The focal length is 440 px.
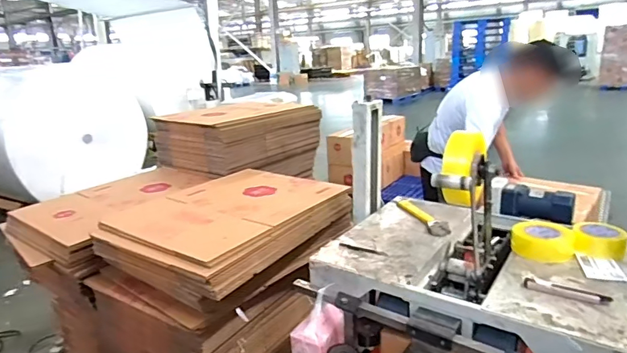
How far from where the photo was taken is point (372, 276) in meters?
1.03

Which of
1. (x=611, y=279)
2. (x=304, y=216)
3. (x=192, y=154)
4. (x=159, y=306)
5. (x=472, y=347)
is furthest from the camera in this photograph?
(x=192, y=154)

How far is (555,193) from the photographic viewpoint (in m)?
1.29

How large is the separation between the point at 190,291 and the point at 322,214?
514mm

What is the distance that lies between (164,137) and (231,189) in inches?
28.40

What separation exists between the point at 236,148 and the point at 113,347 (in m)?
0.90

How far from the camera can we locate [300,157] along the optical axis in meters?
2.30

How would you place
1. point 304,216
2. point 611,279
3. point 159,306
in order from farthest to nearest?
point 304,216 → point 159,306 → point 611,279

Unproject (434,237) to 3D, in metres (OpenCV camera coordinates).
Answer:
(0.324, 0.161, 1.190)

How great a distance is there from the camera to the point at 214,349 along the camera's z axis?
3.986 feet

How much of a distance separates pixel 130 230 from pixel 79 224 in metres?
0.38

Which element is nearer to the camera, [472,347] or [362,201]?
[472,347]

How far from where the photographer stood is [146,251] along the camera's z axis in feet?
3.95

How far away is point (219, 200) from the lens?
149.5 centimetres

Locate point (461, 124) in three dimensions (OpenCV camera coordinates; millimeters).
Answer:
(655, -232, 1951)

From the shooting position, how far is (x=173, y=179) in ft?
6.52

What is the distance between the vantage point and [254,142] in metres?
2.05

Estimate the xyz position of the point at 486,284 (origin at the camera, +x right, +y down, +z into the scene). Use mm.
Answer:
(403, 252, 1044)

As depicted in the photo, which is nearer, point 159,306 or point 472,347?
point 472,347

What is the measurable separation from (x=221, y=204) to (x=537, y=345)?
97.0cm

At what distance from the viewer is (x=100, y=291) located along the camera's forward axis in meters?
1.38

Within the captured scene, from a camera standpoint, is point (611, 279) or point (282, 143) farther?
point (282, 143)

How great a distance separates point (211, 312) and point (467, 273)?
63.8 cm
